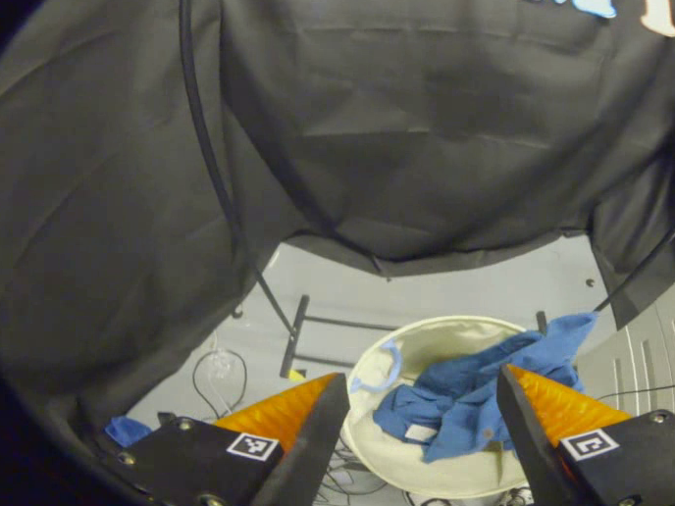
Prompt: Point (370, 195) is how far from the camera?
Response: 39.1 in.

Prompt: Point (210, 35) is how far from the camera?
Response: 25.6 in.

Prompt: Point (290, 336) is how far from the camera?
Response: 37.8 in.

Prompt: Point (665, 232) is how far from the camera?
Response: 28.1 in.

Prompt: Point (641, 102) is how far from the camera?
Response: 21.7 in.

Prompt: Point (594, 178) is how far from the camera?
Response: 32.9 in.

